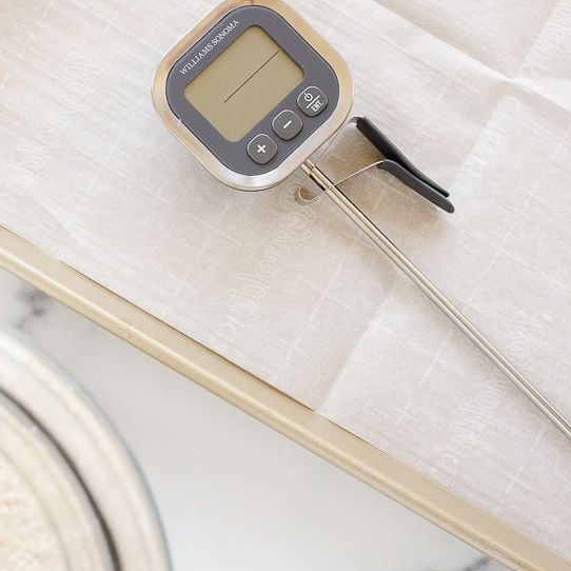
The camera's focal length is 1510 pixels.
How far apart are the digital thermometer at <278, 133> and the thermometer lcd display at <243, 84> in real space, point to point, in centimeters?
1.9
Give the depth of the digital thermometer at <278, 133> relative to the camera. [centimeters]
45.9
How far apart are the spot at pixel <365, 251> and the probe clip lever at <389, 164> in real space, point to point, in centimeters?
2.8
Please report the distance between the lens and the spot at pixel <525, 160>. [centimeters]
47.2
